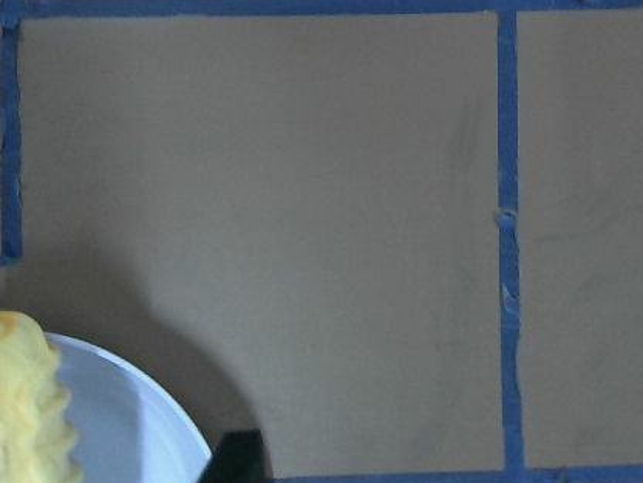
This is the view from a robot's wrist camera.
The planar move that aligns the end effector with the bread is 7.3 in to the left and 3.1 in down.
